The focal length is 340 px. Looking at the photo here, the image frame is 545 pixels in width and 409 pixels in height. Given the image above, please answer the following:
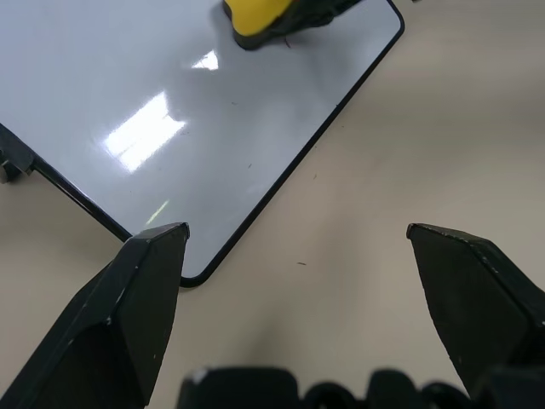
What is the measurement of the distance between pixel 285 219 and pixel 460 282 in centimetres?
12.0

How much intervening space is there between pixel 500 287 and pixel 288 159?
0.481 feet

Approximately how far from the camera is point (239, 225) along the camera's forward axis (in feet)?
0.590

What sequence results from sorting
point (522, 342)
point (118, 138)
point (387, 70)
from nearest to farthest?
point (522, 342) → point (118, 138) → point (387, 70)

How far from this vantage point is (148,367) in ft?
0.227

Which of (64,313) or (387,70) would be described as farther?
(387,70)

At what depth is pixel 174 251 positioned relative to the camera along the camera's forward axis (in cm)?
9.1

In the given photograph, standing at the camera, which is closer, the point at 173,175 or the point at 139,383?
the point at 139,383

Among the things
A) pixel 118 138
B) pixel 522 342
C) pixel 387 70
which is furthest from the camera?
pixel 387 70

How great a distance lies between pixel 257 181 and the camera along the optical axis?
189 mm

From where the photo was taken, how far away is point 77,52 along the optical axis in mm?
157

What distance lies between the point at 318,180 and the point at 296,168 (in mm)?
16

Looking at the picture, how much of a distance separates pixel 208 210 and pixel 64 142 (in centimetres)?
7.2

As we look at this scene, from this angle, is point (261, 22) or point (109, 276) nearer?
point (109, 276)

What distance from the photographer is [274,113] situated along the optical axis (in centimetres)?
20.1

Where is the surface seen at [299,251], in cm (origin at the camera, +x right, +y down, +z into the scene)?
(1.4, 2.4, 17.9)

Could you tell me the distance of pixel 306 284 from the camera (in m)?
0.167

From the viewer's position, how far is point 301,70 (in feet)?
0.698

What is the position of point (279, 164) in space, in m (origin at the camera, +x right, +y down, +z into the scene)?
(0.004, -0.025, 0.197)

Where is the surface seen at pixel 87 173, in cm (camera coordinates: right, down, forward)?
(-8.3, -1.5, 15.0)

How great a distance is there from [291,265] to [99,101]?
0.406 ft

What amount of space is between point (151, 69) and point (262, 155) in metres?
0.074

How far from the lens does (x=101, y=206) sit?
0.493 feet
